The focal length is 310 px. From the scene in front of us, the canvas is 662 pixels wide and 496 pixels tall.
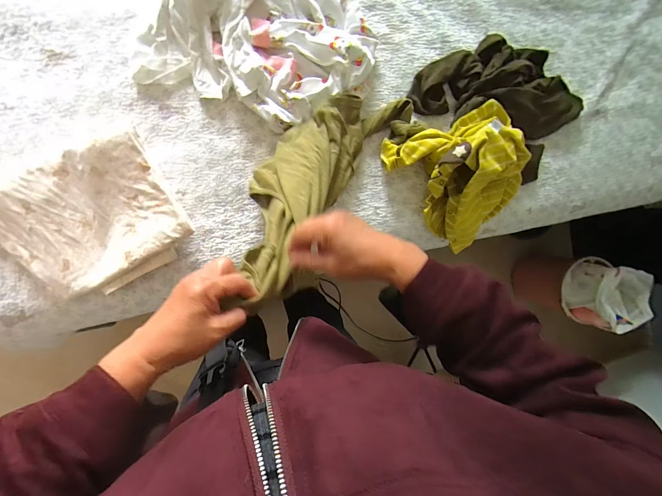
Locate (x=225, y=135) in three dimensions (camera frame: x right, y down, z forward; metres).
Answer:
(-0.202, -0.216, 0.593)

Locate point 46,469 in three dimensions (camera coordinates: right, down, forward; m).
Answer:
(-0.198, 0.154, 0.215)

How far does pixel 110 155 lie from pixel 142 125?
9.2 cm

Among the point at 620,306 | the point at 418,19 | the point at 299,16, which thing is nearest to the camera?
the point at 299,16

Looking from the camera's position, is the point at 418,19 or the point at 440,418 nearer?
the point at 440,418

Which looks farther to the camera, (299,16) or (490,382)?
(299,16)

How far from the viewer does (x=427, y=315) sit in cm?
32.6

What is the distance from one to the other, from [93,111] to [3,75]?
0.484ft

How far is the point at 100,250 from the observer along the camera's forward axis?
543mm

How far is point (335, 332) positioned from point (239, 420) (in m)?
0.24

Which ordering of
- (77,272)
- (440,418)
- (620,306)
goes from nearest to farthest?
(440,418), (77,272), (620,306)

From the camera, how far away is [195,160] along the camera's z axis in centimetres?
58.4

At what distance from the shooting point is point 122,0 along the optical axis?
54.8cm

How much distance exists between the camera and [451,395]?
0.22 metres

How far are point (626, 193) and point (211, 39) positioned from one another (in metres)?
1.10

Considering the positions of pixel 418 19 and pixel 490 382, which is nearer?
pixel 490 382

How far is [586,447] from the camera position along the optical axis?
0.17 metres

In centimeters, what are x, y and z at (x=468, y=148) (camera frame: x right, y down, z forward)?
(25.2, -18.3, 56.8)

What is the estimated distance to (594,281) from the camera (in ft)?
3.70

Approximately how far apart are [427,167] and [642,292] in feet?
3.59

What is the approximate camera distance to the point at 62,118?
540 mm

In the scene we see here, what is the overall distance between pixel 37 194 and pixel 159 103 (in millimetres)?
253

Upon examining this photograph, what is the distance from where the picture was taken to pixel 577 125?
2.516 ft
